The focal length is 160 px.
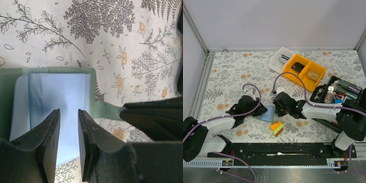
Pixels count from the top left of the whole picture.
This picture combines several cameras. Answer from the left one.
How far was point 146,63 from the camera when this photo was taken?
0.28 m

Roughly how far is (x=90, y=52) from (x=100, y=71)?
2.8 centimetres

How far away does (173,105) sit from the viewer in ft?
0.49

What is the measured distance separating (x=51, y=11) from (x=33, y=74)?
0.214ft

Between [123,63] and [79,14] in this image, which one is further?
[123,63]

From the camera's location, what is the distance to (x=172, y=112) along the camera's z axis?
0.15m

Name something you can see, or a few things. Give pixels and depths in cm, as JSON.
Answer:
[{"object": "card holder", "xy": [58, 89], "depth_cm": 15.8}]

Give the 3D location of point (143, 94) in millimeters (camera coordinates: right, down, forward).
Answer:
(83, 5, 278)

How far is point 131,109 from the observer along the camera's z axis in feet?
0.57

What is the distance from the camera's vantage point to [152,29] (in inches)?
10.90

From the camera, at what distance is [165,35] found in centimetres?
30.6

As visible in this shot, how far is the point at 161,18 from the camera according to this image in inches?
11.51

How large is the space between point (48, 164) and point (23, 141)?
1.6cm

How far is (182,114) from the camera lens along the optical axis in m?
0.14

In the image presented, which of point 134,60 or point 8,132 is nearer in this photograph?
point 8,132

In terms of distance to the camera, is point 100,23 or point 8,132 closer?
point 8,132

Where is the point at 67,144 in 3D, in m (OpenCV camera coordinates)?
(-0.026, 0.056, 0.172)
